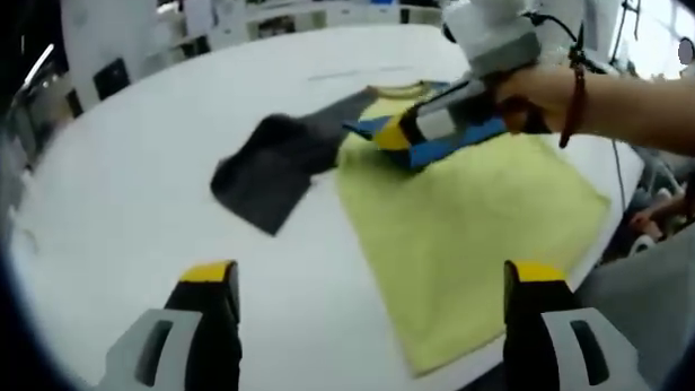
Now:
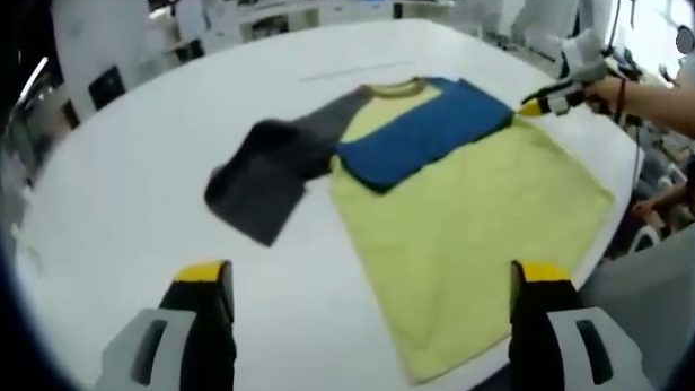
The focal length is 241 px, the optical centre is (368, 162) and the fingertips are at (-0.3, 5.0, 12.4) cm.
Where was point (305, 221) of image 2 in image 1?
[310, 213]
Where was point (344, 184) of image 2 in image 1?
[350, 180]
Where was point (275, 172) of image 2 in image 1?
[282, 166]
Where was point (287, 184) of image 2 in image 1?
[293, 178]
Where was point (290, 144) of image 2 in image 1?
[297, 139]
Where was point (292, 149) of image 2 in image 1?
[299, 145]
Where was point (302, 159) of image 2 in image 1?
[309, 155]
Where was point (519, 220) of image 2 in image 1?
[516, 221]
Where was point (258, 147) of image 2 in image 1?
[266, 142]
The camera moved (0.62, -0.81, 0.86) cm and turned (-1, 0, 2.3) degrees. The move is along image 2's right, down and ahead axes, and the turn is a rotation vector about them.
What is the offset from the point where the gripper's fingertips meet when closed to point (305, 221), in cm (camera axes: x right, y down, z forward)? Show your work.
Match in image 1: (310, 213)
Lens distortion: small
Corrected for the turn = (310, 213) rotated by (1, 0, -2.3) degrees = (312, 211)
Shift in y = 211 − 221 = -10 px
Pixels from centre = 211 − 162 = 49 px
Depth = (focal length × move down − pixels from centre × move ahead) ÷ shift = (241 × (-0.81) − 49 × 0.86) ÷ (-10) = (-195.21 − 42.14) ÷ (-10) = -237.35 ÷ (-10) = 23.7 cm
Right of the camera ≈ -6.6 cm
Down from the camera ≈ 6.0 cm
From the fingertips = (right, down, depth) − fingertips = (-6.6, 6.0, 23.7) − (-0.3, 5.0, 12.4) = (-6.3, 1.0, 11.3) cm
If I closed now, would that point be between the fingertips? no
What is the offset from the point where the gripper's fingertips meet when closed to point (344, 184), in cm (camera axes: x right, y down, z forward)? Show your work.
Match in image 1: (350, 180)
Lens distortion: small
Corrected for the turn = (350, 180) rotated by (1, 0, -2.3) degrees = (351, 176)
Shift in y = 176 − 184 = -8 px, too small to triangulate
Estimated depth ≈ 27.2 cm
Right of the camera = (x − centre x) × depth ÷ focal length = (344 − 368) × 27.2 ÷ 241 = -2.7 cm
Down from the camera = (y − centre y) × depth ÷ focal length = (184 − 162) × 27.2 ÷ 241 = 2.5 cm
From the fingertips = (right, down, depth) − fingertips = (-2.7, 2.5, 27.2) − (-0.3, 5.0, 12.4) = (-2.4, -2.5, 14.8) cm
If I closed now, would that point be between the fingertips? no
